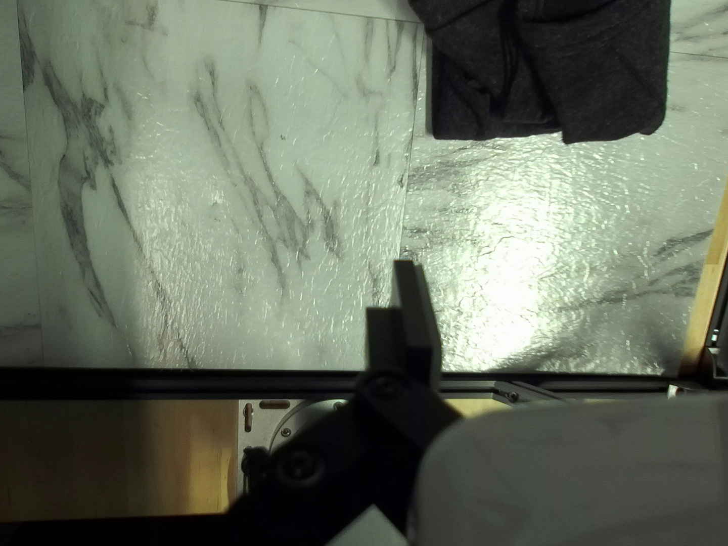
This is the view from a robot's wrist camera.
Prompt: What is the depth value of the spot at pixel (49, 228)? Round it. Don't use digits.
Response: forty-four centimetres

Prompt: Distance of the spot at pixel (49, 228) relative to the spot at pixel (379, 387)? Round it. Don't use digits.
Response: forty-three centimetres

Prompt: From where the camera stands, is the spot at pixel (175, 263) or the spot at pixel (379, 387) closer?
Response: the spot at pixel (379, 387)

